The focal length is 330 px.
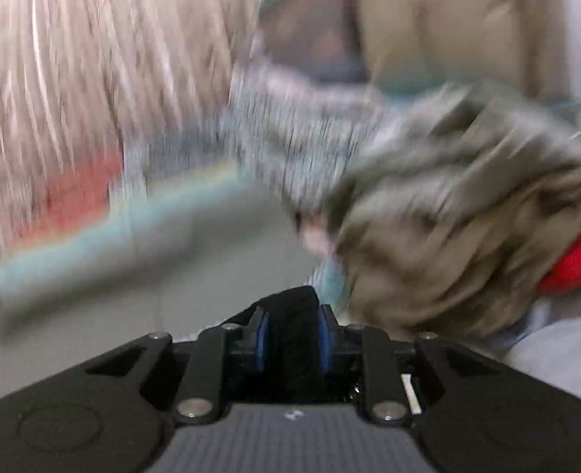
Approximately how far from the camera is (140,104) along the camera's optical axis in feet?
3.52

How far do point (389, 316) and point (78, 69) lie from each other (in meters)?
1.29

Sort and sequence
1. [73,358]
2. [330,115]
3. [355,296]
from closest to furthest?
[355,296] → [73,358] → [330,115]

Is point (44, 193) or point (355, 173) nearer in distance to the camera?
point (355, 173)

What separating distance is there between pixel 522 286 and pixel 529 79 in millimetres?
333

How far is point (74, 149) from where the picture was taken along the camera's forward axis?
3.369 ft

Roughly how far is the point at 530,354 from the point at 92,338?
52.0 cm

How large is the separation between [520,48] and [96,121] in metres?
1.27

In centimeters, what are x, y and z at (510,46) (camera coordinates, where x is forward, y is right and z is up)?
(30.5, 28.8, 24.7)

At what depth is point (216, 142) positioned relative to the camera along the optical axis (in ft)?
3.31

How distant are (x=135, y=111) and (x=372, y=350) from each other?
1.27 metres

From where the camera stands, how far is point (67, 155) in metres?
1.02

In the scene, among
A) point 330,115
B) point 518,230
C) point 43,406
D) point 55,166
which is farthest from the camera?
point 55,166

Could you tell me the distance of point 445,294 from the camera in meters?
0.19

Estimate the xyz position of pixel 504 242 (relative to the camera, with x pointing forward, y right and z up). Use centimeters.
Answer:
(17.4, 13.2, -0.4)

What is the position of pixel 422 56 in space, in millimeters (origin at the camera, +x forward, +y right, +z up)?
(417, 200, 273)

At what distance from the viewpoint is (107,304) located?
46.4 centimetres

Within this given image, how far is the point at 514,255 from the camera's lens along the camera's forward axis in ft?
0.56

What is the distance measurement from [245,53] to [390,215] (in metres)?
1.17

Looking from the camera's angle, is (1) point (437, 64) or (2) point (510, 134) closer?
(2) point (510, 134)

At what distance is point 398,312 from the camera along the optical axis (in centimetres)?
21.0

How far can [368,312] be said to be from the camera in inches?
9.39

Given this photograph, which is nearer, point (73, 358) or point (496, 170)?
point (496, 170)
